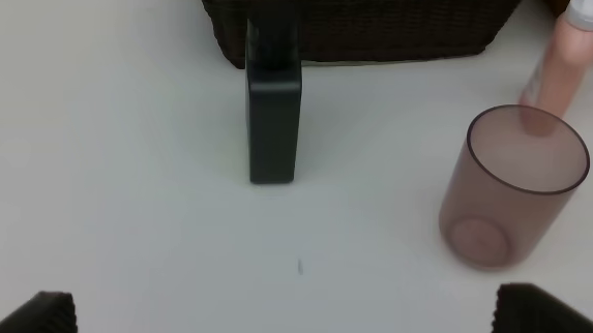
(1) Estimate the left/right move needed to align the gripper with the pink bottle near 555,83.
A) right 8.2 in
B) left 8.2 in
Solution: A
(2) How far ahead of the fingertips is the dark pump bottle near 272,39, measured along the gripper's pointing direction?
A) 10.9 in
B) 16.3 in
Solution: A
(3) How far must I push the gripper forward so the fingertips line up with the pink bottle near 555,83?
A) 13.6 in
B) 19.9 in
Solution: A
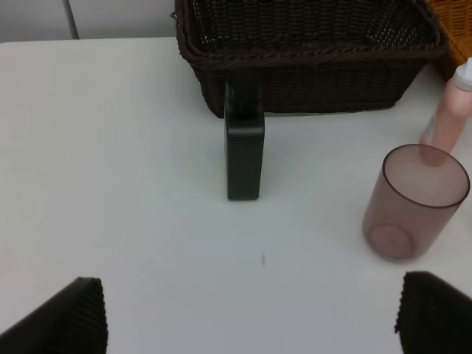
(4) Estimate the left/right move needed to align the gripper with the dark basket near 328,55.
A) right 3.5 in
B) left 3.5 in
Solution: A
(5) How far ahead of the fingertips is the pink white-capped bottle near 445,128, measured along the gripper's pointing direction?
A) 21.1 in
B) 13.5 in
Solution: B
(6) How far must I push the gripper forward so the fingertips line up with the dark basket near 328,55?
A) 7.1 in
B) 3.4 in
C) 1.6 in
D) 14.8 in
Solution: D
